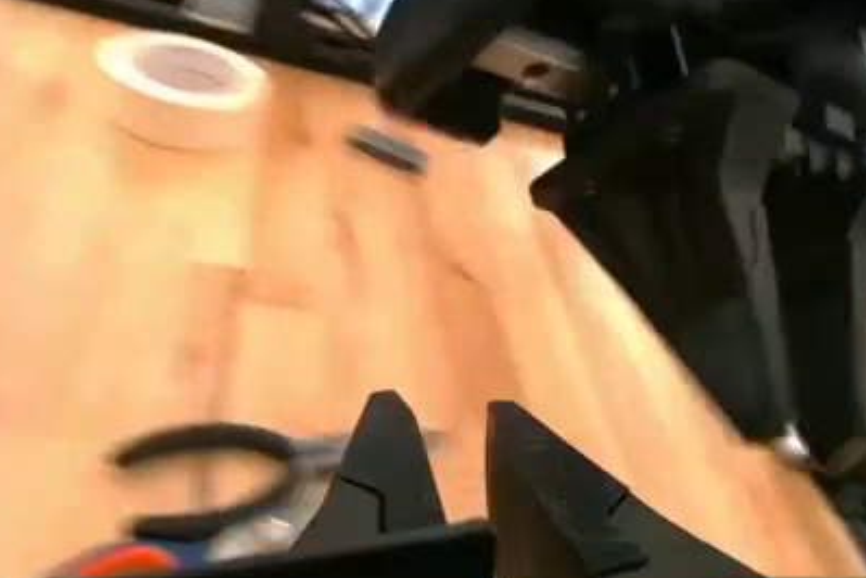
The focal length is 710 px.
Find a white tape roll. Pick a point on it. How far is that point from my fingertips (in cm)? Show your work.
Where the fingertips would meet: at (498, 437), depth: about 11.0 cm
White tape roll: at (189, 88), depth: about 52.1 cm
Ahead = object depth - fingertip depth = 52.1 - 11.0 = 41.1 cm
Right of the fingertips: about -19.1 cm
Down from the fingertips: about -18.7 cm
Distance = sqrt(ahead^2 + right^2 + down^2) = sqrt(41.1^2 + (-19.1)^2 + (-18.7)^2) = 49.0 cm
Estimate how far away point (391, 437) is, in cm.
8.6
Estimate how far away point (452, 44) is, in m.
0.14
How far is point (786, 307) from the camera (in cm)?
19.6
